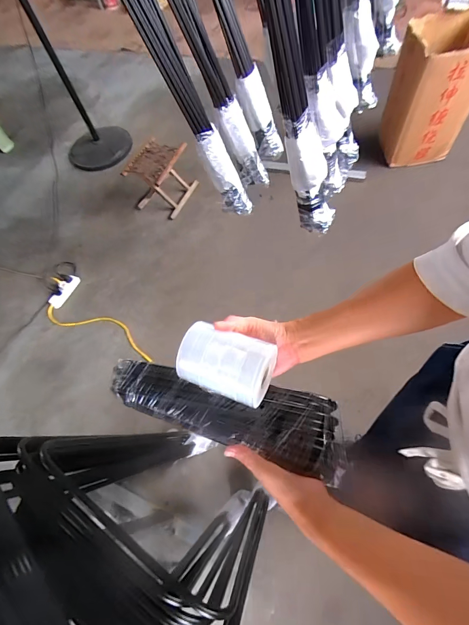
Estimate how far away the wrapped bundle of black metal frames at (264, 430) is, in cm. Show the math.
Endpoints: (113, 369), (340, 446)
Real span ≈ 32.3 cm
Span in the image = √((340 - 113)² + (446 - 369)²) = 240 px
Focal length ≈ 320 px
Depth = focal length × real span / span in the image = 320 × 32.3 / 240 = 43.1 cm
